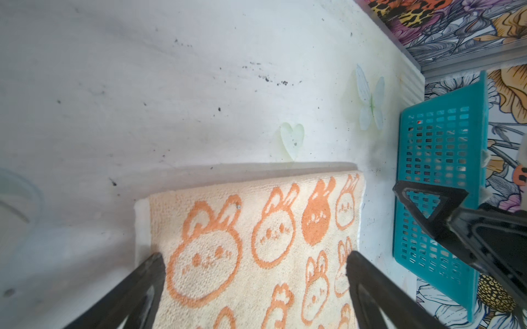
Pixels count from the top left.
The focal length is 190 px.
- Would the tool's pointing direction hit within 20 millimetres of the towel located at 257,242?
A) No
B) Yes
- A)
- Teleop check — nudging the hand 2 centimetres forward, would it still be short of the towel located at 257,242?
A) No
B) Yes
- B)
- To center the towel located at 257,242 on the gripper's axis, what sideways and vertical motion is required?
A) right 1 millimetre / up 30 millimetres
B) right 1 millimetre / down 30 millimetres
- B)
